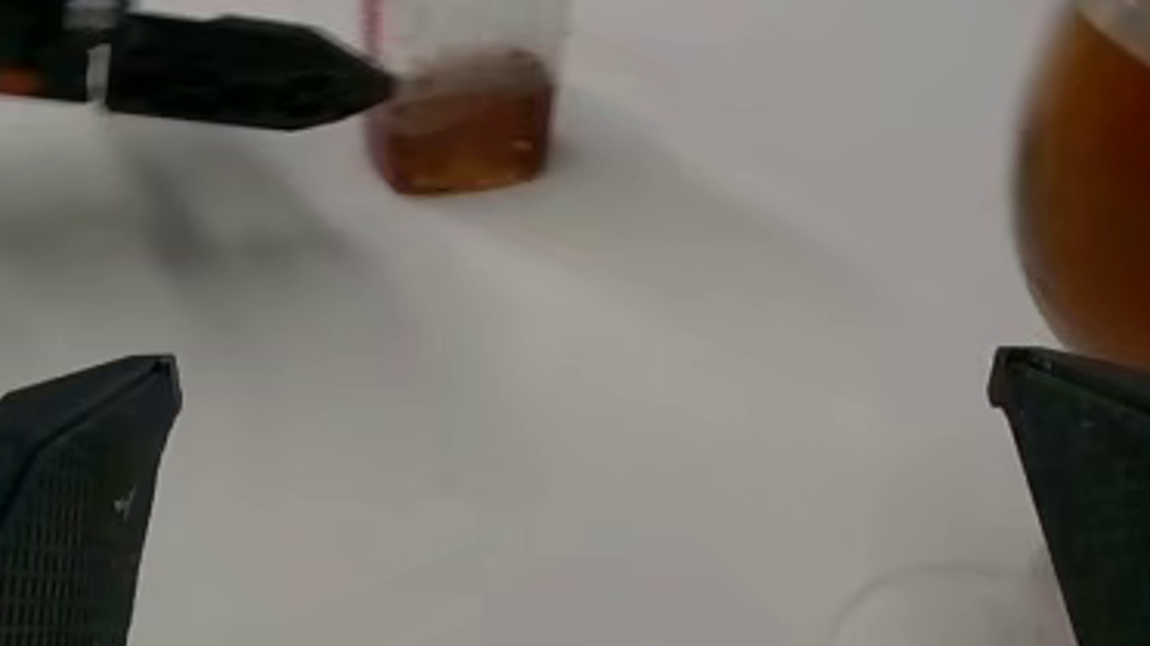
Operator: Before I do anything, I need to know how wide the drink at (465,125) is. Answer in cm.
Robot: About 5.6 cm.
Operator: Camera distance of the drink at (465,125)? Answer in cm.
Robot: About 37.0 cm.
